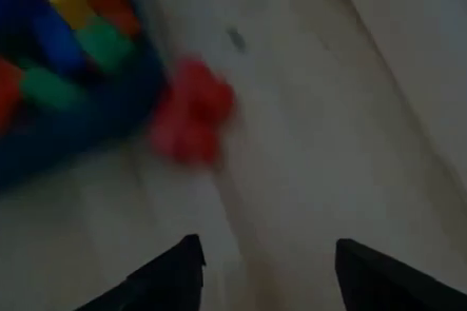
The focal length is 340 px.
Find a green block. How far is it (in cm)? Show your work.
Pixel: (105, 43)
Opposite edges: (86, 25), (122, 61)
Span in pixels = sqrt((122 - 86)**2 + (61 - 25)**2) = 51 px
True span ~ 3.2 cm
Distance = focal length * true span / span in pixels = 340 * 3.2 / 51 = 21.3 cm
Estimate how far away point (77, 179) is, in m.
0.246
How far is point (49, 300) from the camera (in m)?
0.233
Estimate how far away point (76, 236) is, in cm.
23.9
